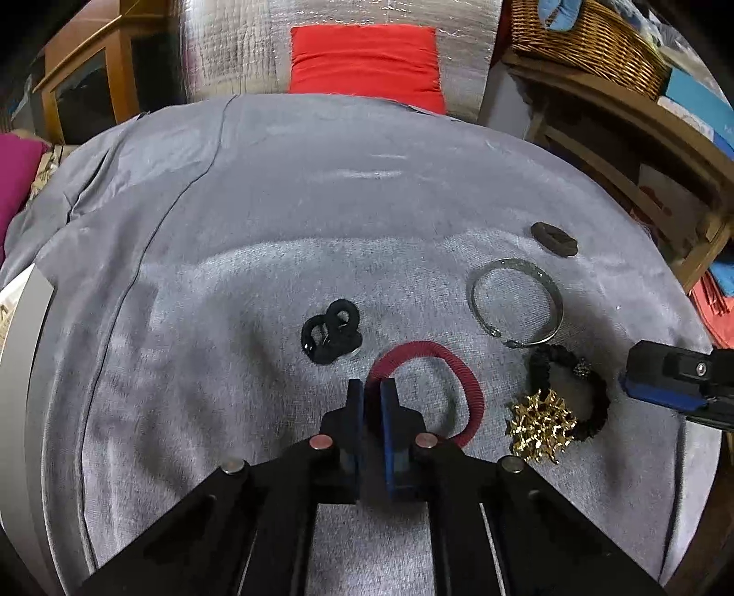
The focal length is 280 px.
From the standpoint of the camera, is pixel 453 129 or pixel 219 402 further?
pixel 453 129

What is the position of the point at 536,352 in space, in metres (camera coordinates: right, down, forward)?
(0.096, 0.022, 0.137)

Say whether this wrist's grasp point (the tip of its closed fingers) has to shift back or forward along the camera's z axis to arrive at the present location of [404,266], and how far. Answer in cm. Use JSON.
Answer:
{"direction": "forward", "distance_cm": 4.5}

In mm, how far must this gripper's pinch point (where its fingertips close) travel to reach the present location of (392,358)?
20

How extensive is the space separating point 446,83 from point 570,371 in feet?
2.992

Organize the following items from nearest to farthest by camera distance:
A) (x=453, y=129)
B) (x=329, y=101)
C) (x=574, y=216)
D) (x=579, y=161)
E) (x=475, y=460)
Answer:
1. (x=475, y=460)
2. (x=574, y=216)
3. (x=453, y=129)
4. (x=329, y=101)
5. (x=579, y=161)

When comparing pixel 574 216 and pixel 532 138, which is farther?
pixel 532 138

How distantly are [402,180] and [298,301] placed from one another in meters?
0.172

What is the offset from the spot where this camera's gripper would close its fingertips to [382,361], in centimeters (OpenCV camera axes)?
(0.8, -1.2, 0.5)

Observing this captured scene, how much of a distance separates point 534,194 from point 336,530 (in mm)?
367

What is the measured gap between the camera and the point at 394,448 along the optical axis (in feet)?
0.256

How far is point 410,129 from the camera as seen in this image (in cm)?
38.5

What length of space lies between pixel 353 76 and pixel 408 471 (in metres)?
0.753

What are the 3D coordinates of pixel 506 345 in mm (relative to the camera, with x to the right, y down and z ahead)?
(78, 17, 142)

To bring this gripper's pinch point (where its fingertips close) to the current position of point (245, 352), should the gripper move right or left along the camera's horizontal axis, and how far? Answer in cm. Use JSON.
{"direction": "left", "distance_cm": 6.3}

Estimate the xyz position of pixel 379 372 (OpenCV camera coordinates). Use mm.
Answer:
(6, 28, 133)

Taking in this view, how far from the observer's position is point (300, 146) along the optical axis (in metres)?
0.329

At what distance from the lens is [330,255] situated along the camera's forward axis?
0.588 ft

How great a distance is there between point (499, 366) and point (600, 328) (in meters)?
0.106

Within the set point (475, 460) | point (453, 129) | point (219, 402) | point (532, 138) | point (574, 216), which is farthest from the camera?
point (532, 138)

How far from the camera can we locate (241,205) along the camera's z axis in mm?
227

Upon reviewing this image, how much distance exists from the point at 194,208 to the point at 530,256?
307 millimetres

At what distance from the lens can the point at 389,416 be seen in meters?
0.093

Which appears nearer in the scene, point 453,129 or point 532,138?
point 453,129

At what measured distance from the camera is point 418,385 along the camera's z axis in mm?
129

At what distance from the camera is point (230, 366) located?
132 millimetres

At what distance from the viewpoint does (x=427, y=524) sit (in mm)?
90
